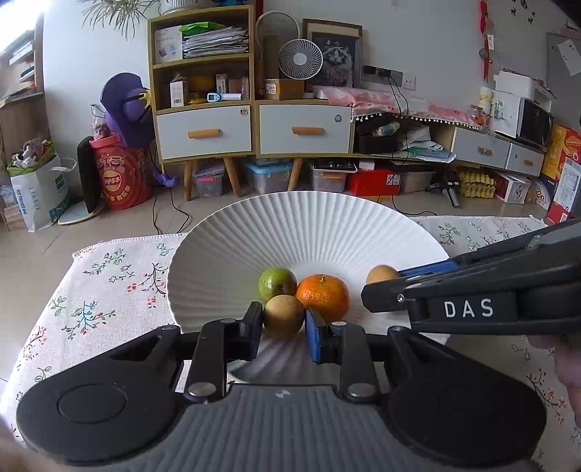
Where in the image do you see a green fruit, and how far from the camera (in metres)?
(276, 281), 0.178 metres

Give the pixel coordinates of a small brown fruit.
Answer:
(283, 321)

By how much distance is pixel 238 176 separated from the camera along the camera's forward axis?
1.112 meters

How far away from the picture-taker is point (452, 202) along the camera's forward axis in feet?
3.590

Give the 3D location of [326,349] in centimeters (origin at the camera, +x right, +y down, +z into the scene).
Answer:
(1.8, 4.1, 10.3)

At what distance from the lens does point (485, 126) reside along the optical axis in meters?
1.006

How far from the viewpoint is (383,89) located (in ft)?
3.575

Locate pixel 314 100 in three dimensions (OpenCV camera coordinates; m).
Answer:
(0.118, -0.546, 0.891)

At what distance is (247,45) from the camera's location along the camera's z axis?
74.7 cm

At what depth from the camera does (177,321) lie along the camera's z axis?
0.449 ft

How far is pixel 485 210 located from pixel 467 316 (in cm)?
144.3

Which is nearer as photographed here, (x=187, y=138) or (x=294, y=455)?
(x=294, y=455)

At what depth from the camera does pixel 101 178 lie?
972mm

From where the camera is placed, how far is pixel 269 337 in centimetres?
15.6

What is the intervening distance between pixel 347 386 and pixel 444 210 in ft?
4.071

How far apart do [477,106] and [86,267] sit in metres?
1.841

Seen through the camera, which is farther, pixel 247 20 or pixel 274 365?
pixel 247 20

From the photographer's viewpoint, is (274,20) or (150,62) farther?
(274,20)

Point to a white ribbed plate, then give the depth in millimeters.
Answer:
[308,225], 253 millimeters

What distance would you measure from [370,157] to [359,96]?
0.260 m

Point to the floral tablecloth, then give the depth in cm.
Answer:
(109,283), 21.9 cm
